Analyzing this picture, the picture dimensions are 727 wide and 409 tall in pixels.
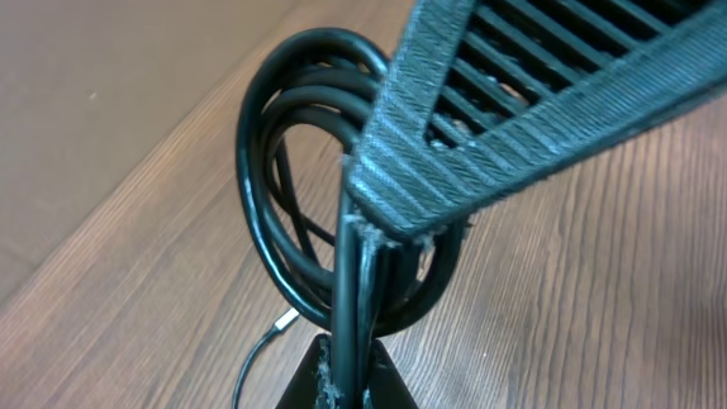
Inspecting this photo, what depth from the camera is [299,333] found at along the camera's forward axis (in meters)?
0.37

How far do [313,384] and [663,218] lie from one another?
41.1 cm

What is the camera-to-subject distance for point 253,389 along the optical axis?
35.0 centimetres

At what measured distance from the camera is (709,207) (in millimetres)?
369

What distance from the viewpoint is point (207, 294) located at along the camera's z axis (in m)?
0.42

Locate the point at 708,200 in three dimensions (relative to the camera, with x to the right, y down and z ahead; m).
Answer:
(0.311, -0.003, 0.373)

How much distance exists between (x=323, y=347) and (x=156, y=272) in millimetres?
433

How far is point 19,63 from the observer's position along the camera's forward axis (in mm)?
435

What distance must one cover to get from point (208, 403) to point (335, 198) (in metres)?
0.24

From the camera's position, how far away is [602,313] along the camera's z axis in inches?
13.07

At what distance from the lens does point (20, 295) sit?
47.2cm

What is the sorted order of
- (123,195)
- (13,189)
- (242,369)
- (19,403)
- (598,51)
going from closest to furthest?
(598,51) < (242,369) < (19,403) < (13,189) < (123,195)

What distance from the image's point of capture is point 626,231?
371 millimetres

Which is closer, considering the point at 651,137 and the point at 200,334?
the point at 200,334

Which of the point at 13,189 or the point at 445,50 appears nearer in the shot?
the point at 445,50

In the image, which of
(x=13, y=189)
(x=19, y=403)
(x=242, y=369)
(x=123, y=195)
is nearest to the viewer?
(x=242, y=369)

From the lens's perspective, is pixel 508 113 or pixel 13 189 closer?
pixel 508 113

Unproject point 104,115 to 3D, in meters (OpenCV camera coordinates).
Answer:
(-0.335, -0.115, 0.525)

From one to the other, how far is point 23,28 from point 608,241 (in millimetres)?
625

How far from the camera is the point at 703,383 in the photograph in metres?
0.29

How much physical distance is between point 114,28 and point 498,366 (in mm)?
577

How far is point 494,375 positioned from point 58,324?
449mm

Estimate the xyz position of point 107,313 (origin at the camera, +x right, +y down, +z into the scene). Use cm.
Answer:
(-27.5, 11.7, 43.1)
